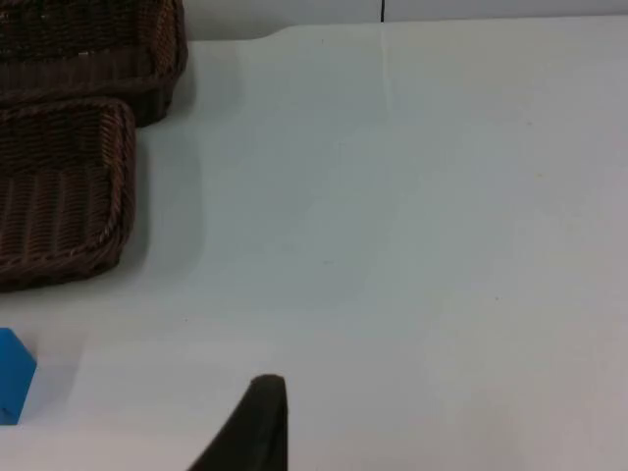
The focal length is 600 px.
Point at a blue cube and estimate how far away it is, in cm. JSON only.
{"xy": [15, 388], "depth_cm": 41.1}
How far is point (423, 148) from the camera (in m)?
0.580
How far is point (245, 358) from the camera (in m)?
0.438
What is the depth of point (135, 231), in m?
0.524
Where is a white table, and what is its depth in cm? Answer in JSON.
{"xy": [411, 226], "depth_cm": 51.5}
